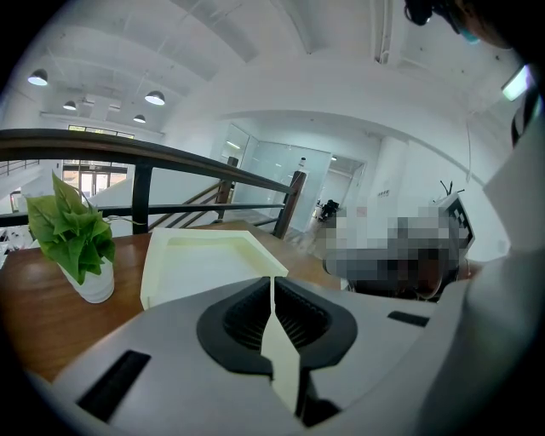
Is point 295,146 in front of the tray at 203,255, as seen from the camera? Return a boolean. False
